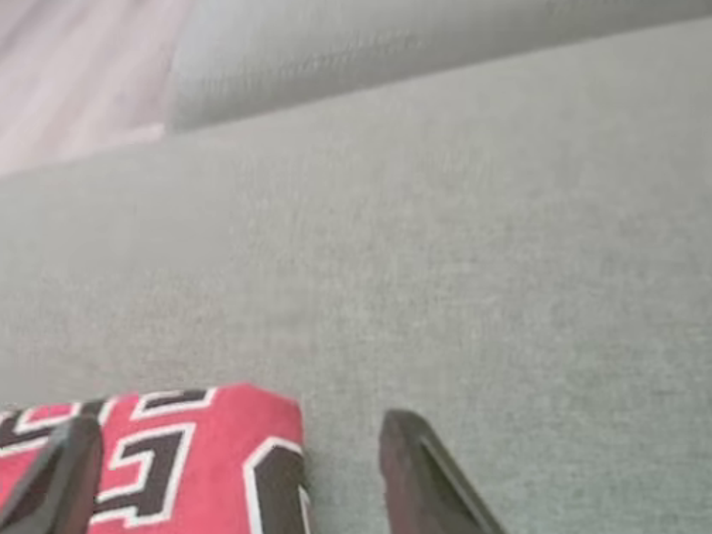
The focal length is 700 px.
Can you see whether the spot at pixel (301,489) or the spot at pixel (226,328) is farther from the camera?
=> spot at pixel (226,328)
Is the distance from the camera to the spot at pixel (219,218) greater than the distance to the spot at pixel (428,455)?
=> Yep.
What distance separates the spot at pixel (448,174) from the camera (inches)? Digits only.
=> 11.4
Work out how far the spot at pixel (428,455) is from the spot at pixel (256,98). (Unit: inches) Digits only.
=> 18.5
